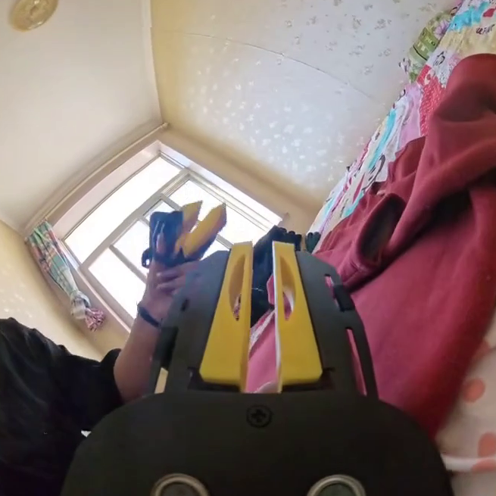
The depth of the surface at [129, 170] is 2.57 metres.
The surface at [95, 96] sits 1.66 metres from the camera.
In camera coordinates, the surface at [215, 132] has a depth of 2.37 metres.
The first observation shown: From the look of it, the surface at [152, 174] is 2.68 metres from the camera.
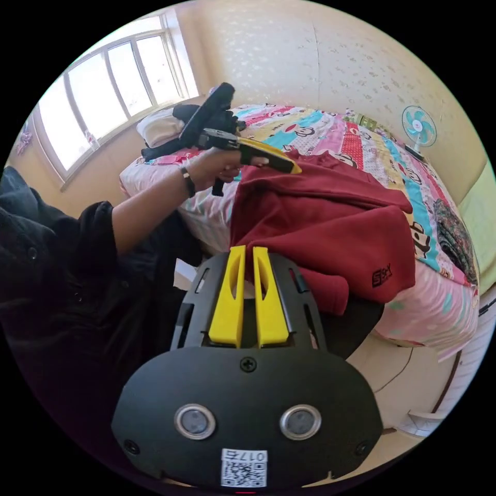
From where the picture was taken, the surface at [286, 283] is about 0.08 metres away.
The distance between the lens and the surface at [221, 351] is 0.05 metres.
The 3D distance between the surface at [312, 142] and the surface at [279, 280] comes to 0.81 metres.
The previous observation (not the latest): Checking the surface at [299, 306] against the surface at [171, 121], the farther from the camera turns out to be the surface at [171, 121].
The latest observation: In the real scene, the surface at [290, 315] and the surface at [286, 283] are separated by 0.02 metres, point to point.
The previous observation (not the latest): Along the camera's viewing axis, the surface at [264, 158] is 2.25 metres out.
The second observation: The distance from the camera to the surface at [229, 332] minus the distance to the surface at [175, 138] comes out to -0.53 metres.
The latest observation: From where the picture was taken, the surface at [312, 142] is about 0.56 metres away.
